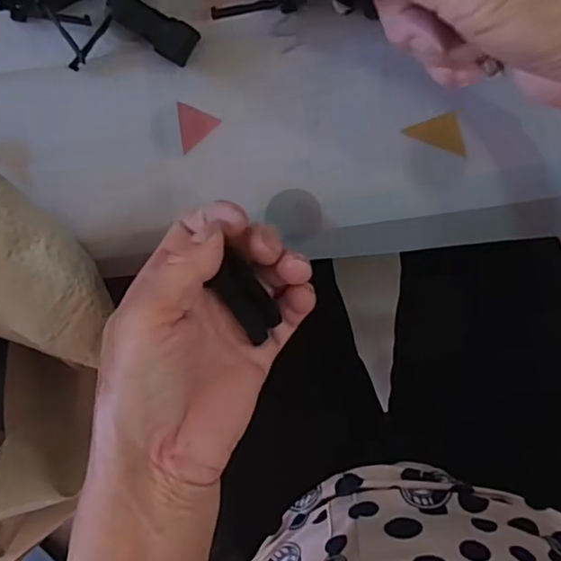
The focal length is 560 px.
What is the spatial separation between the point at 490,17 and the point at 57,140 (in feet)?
0.75

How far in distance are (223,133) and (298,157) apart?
4.4cm

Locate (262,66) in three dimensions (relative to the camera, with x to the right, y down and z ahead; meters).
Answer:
(-0.011, -0.119, 0.310)

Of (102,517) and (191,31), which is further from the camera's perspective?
(191,31)

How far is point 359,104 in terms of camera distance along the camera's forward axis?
30.8 cm

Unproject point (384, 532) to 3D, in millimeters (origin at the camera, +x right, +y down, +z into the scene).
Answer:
(61, 150, 343)

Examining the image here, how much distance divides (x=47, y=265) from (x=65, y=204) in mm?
47

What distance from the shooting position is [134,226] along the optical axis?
0.31m

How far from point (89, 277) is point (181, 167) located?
0.256 feet

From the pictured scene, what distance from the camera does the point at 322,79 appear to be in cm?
30.9

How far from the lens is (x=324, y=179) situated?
0.31m

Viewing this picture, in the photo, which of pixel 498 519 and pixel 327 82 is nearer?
pixel 327 82

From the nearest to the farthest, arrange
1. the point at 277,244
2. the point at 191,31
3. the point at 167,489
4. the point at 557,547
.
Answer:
1. the point at 167,489
2. the point at 277,244
3. the point at 191,31
4. the point at 557,547

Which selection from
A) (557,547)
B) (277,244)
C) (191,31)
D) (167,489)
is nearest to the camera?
(167,489)

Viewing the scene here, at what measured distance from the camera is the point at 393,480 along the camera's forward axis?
390mm

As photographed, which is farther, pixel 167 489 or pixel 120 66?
pixel 120 66

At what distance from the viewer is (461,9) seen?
0.706 ft

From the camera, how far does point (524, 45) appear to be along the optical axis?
0.21 m

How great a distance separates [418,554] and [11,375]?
296 mm

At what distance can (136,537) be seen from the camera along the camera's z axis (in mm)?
238

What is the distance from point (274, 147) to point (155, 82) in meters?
0.08

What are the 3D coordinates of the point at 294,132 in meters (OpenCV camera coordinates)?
(0.007, -0.082, 0.309)

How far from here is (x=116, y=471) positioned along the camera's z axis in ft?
0.76
